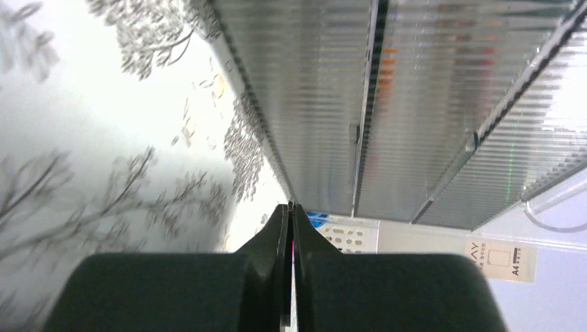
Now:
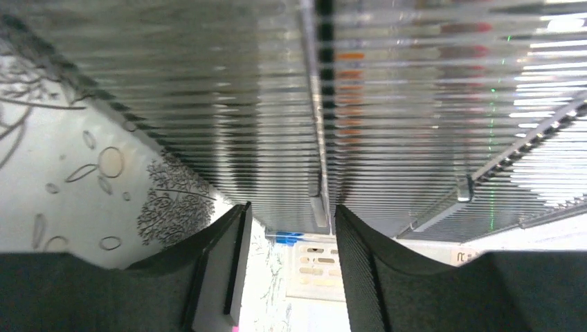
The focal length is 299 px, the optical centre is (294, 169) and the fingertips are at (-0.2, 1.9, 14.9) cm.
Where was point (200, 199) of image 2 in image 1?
[256, 147]
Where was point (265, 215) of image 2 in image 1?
[299, 186]
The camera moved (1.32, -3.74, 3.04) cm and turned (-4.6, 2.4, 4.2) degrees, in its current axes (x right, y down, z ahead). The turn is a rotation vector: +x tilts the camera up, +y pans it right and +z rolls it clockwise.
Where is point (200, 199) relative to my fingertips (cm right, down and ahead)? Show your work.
Match in image 1: (256, 147)
Lens distortion: small
Corrected for the turn = (256, 147) rotated by (4.6, -2.4, -4.2) degrees = (240, 126)
Disparity in y = 126 - 199 = -73 px
Pixels from centre = 126 - 169 = -43 px
Depth = (focal length × move down - pixels from centre × move ahead) / disparity = (299 × (-3.74) - (-43) × 3.04) / (-73) = (-1118.26 - (-130.72)) / (-73) = -987.54 / (-73) = 13.5 cm
Right of the camera = (x - centre x) × depth / focal length = (200 - 294) × 13.5 / 299 = -4.2 cm
Down from the camera = (y - centre y) × depth / focal length = (199 - 169) × 13.5 / 299 = 1.4 cm
From the fingertips = (right, down, depth) - fingertips = (-4.2, 1.4, 13.5) - (-0.2, 1.9, 14.9) = (-4.0, -0.5, -1.4) cm
Between the fingers? maybe
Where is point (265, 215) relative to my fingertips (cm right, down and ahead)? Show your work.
Match in image 1: (299, 186)
Lens distortion: small
Corrected for the turn = (299, 186) rotated by (4.6, -2.4, -4.2) degrees = (287, 162)
Disparity in y = 162 - 215 = -53 px
Pixels from centre = 162 - 169 = -7 px
Depth = (focal length × move down - pixels from centre × move ahead) / disparity = (299 × (-3.74) - (-7) × 3.04) / (-53) = (-1118.26 - (-21.28)) / (-53) = -1096.98 / (-53) = 20.7 cm
Right of the camera = (x - centre x) × depth / focal length = (265 - 294) × 20.7 / 299 = -2.0 cm
Down from the camera = (y - centre y) × depth / focal length = (215 - 169) × 20.7 / 299 = 3.2 cm
From the fingertips = (right, down, depth) - fingertips = (-2.0, 3.2, 20.7) - (-0.2, 1.9, 14.9) = (-1.8, 1.3, 5.8) cm
Between the fingers? no
